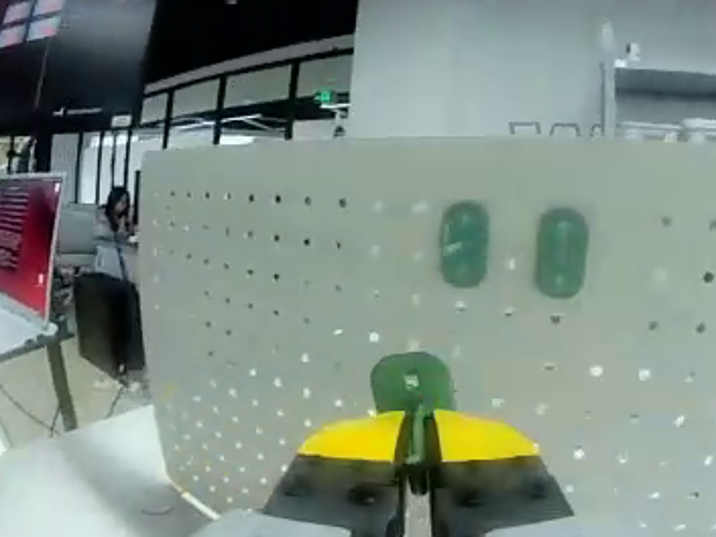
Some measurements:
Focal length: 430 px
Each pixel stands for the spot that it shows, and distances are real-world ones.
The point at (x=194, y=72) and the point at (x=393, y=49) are 3.14 m apart.
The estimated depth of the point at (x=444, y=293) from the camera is 0.23 m.
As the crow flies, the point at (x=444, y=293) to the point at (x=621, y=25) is 2.89 m.
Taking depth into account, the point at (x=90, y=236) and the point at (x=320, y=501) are 4.30 m apart.
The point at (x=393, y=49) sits 2.71 m from the camera.
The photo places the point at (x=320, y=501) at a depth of 0.07 m.
